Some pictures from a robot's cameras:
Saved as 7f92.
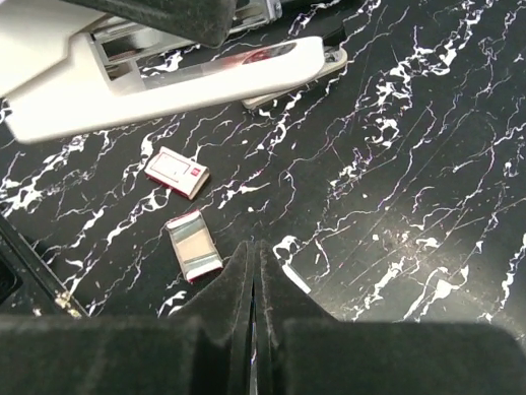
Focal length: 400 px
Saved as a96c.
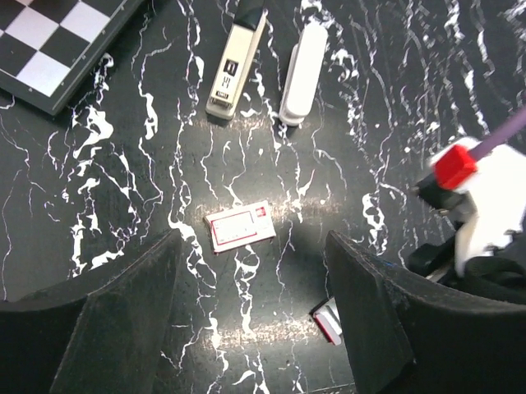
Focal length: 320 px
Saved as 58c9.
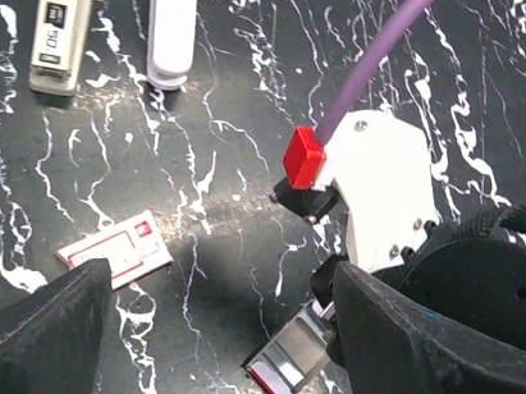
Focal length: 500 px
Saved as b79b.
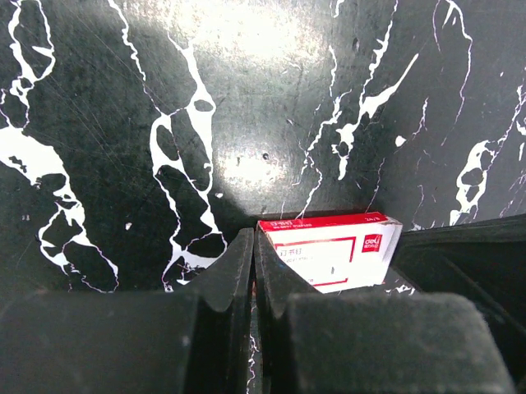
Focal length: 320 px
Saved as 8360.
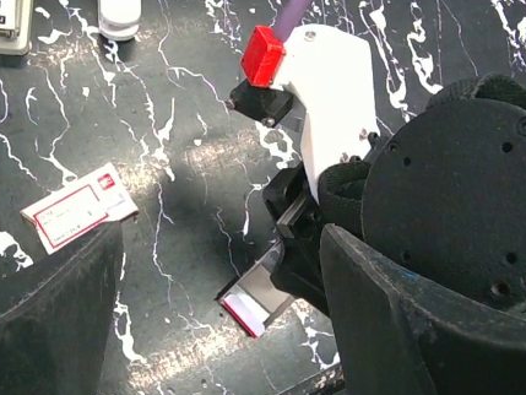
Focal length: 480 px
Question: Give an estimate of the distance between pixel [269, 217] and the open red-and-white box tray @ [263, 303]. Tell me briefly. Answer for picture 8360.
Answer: approx 2.6 in

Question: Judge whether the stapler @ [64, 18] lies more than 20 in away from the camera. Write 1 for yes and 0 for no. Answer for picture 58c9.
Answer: 0

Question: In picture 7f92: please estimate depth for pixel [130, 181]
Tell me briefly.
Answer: Depth: 18.6 in.

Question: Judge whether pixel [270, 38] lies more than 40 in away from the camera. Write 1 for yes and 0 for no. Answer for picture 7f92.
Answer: 0

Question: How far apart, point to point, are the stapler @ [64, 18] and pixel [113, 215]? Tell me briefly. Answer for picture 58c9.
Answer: Roughly 5.3 in in a straight line.

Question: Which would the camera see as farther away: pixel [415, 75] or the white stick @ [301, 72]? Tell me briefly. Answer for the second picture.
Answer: Pixel [415, 75], by depth.

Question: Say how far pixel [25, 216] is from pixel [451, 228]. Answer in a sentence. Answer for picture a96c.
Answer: My estimate is 18.6 in.

